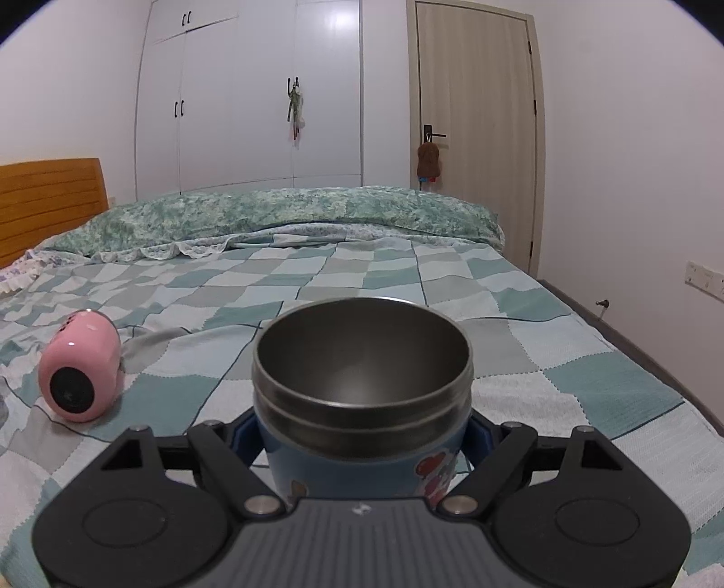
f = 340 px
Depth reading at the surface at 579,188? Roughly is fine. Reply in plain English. I'd estimate 150 cm.
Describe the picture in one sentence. A black gripper holds an open metal cup with a light blue patterned body above a bed with a green, grey and white checked cover, with a pink object to the left and white cabinets and a wooden door behind.
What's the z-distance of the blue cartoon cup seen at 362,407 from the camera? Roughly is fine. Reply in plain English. The blue cartoon cup seen at 362,407 sits about 8 cm away.
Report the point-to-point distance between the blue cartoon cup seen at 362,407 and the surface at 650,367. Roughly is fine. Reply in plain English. Roughly 153 cm.
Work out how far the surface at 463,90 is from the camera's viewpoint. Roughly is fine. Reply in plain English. About 166 cm.
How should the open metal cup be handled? Grip it firmly around its sides and keep it upright so nothing inside spills.
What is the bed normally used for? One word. Sleeping
